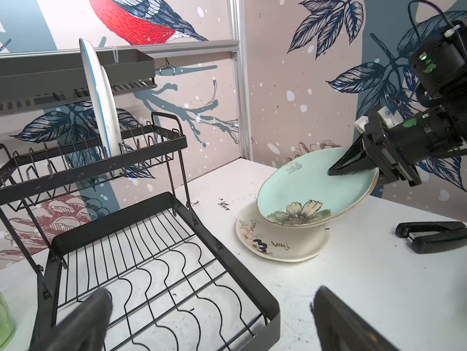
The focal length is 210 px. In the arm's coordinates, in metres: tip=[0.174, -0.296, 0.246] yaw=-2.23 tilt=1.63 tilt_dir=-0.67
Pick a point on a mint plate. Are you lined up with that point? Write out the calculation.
Mint plate: at (314, 185)
Where the gripper would land if lowered straight down: below the picture
Offset right in the picture ≈ 0.189 m
Offset up in the picture ≈ 0.279 m
Picture right, in the arm's axes = (cos(yaw), sin(yaw)) = (cos(-2.23), sin(-2.23)) = (-0.612, -0.790)
Picture up, in the arm's axes = (-sin(yaw), cos(yaw)) = (0.790, -0.612)
Move = offset right × picture right + offset up × picture up = 0.189 × (-0.612, -0.790) + 0.279 × (0.790, -0.612) = (0.105, -0.320) m
Target = tip + move = (0.174, -0.296) + (0.105, -0.320) = (0.279, -0.616) m
Distance to move = √(0.105² + (-0.320)²) = 0.337 m
Lined up (within 0.02 m)? 0.337 ≥ 0.02, so no
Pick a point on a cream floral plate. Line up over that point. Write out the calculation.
Cream floral plate: at (283, 244)
Where the gripper would land if lowered straight down: below the picture
Offset right in the picture ≈ 0.131 m
Offset up in the picture ≈ 0.275 m
Picture right, in the arm's axes = (cos(yaw), sin(yaw)) = (cos(-2.23), sin(-2.23)) = (-0.612, -0.790)
Picture up, in the arm's axes = (-sin(yaw), cos(yaw)) = (0.790, -0.612)
Move = offset right × picture right + offset up × picture up = 0.131 × (-0.612, -0.790) + 0.275 × (0.790, -0.612) = (0.137, -0.272) m
Target = tip + move = (0.174, -0.296) + (0.137, -0.272) = (0.311, -0.568) m
Distance to move = √(0.137² + (-0.272)²) = 0.305 m
Lined up to begin with (within 0.02 m)? 0.305 ≥ 0.02, so no
